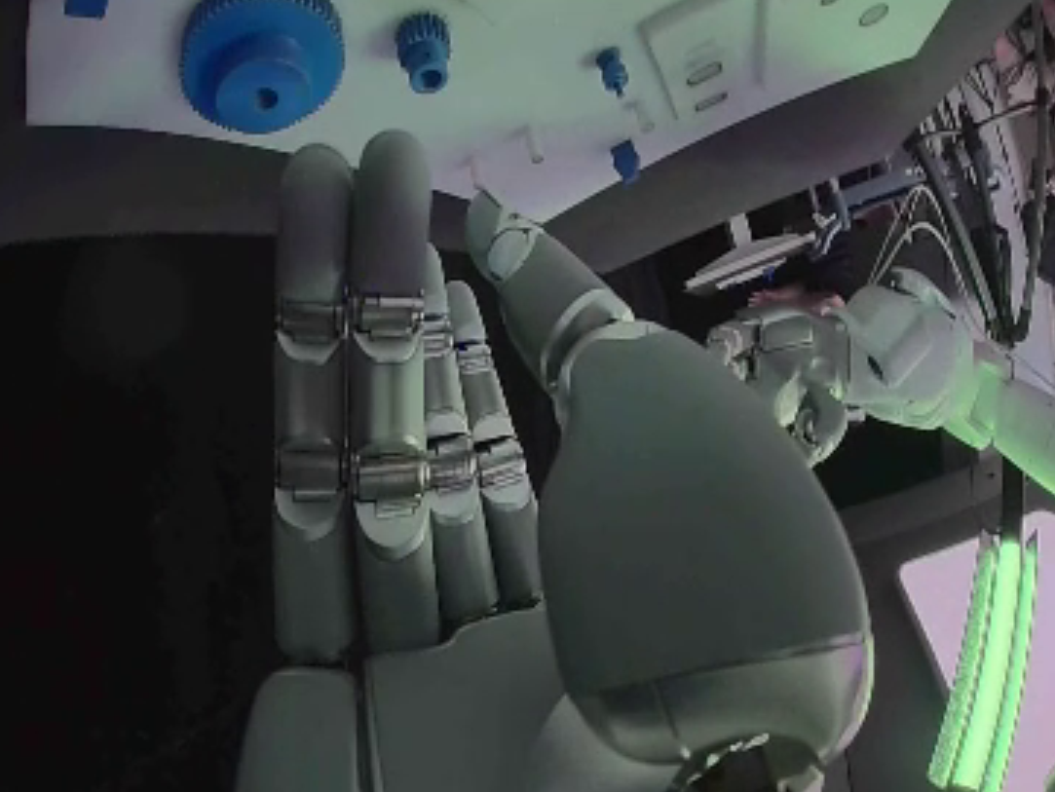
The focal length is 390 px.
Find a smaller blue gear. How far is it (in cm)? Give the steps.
Location: (422, 42)
Endpoints: (423, 13), (423, 92)
Size in the image = 92 − 13 = 79 px
True size ≈ 2.6 cm
Distance = focal length × true size / size in the image = 390 × 2.6 / 79 = 12.8 cm
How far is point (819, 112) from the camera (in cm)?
30.6
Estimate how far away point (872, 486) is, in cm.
226.0
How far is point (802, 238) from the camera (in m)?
1.317
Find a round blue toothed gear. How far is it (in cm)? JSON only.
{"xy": [258, 48], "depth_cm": 8.4}
